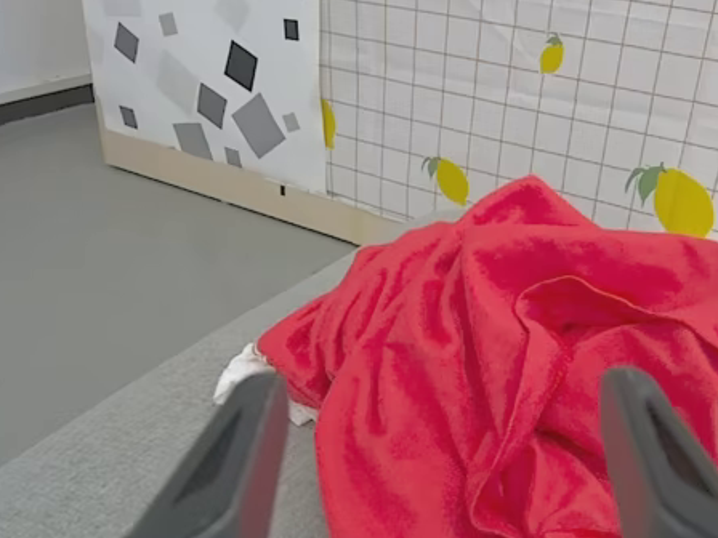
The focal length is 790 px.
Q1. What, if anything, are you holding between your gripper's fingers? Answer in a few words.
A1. Nothing visible

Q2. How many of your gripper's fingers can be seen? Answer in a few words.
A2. Two fingers

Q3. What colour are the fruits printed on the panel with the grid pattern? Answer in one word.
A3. Yellow

Q4. From this vantage point, how far off is the spot @ (512, 431)? Report lengths in inches. Number only.
A4. 9.7

